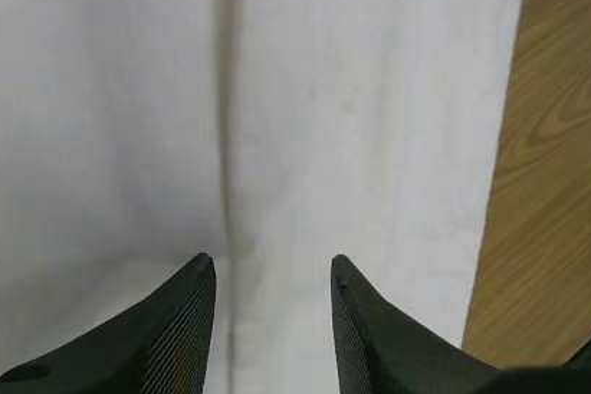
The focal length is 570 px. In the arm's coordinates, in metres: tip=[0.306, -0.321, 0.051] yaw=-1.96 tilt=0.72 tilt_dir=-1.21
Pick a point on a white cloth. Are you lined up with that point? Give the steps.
White cloth: at (118, 58)
Where the gripper would land if lowered vertically: (219, 222)
Offset right in the image: about -0.026 m
Offset up in the image: about 0.052 m
Image right, in the arm's axes = (cos(yaw), sin(yaw)) = (cos(-1.96), sin(-1.96)) = (-0.379, -0.925)
Image up, in the arm's axes = (-sin(yaw), cos(yaw)) = (0.925, -0.379)
Move = offset right * image right + offset up * image up = -0.026 * (-0.379, -0.925) + 0.052 * (0.925, -0.379) = (0.058, 0.004) m
New position = tip + move = (0.306, -0.321) + (0.058, 0.004) = (0.364, -0.317) m
Distance to move = sqrt(0.058^2 + 0.004^2) = 0.058 m
Lined up (within 0.02 m)? 0.058 >= 0.02, so no
